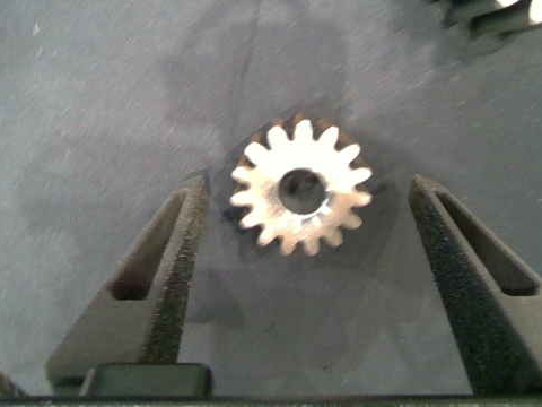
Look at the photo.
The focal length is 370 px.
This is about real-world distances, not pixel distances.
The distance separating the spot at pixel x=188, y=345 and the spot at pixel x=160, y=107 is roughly 0.101 m.
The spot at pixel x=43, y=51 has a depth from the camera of 0.121 m.
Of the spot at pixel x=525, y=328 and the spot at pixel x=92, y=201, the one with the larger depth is the spot at pixel x=92, y=201.
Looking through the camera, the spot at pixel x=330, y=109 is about 0.126 m away.
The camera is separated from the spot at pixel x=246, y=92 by 0.124 m.
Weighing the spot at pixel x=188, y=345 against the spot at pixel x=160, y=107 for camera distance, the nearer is the spot at pixel x=160, y=107.
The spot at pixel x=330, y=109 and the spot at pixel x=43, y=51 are 0.097 m apart.
